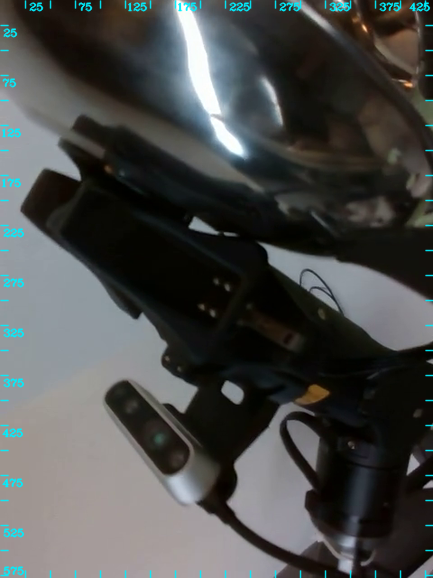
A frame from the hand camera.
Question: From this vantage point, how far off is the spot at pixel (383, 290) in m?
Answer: ~0.984 m

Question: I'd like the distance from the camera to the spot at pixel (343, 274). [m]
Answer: ~0.962 m

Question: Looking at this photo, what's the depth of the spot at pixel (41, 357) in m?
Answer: ~0.733 m

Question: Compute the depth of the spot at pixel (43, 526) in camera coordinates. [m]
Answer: ~0.716 m

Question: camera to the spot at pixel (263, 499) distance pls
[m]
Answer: ~0.827 m

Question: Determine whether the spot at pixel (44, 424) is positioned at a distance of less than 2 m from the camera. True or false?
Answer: True

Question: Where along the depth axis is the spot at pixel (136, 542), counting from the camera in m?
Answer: ~0.765 m

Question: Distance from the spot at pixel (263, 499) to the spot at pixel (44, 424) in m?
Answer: ~0.341 m

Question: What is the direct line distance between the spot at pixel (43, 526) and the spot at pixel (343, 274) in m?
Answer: ~0.606 m

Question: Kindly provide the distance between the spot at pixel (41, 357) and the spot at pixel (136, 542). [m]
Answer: ~0.289 m

